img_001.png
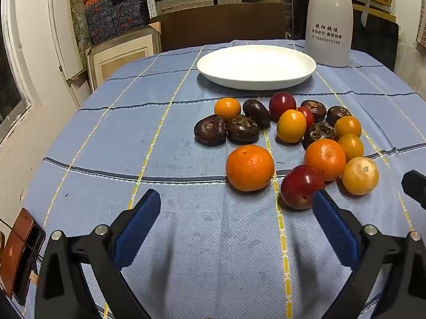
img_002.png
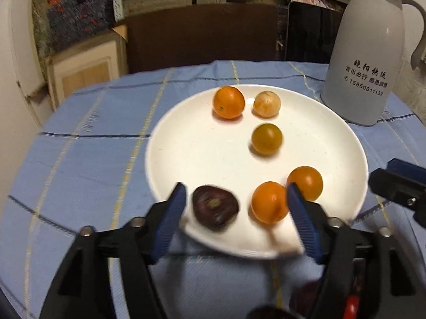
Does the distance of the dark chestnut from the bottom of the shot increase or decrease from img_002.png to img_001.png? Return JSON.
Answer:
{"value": "increase"}
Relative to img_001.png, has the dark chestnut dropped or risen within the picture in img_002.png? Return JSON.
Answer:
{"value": "dropped"}
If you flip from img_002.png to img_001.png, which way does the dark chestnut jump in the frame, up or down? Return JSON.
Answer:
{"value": "up"}
